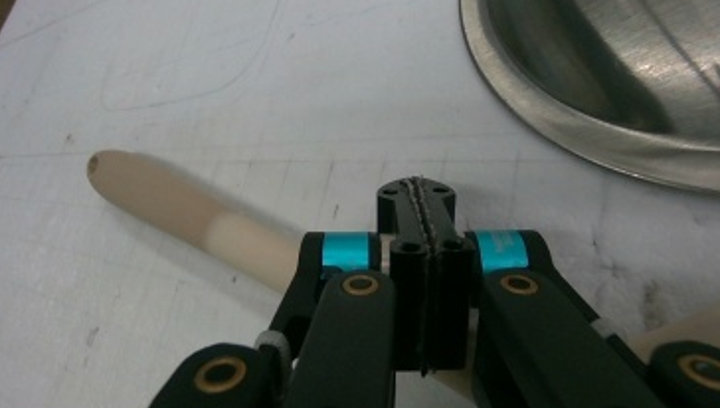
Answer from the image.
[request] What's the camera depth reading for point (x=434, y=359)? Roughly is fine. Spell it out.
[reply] Eighty millimetres.
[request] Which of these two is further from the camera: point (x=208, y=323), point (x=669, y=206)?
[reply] Point (x=208, y=323).
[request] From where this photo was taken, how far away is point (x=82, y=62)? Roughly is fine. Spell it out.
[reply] Two hundred ninety-seven millimetres.
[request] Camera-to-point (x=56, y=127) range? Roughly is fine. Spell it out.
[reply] Two hundred eighty-three millimetres.
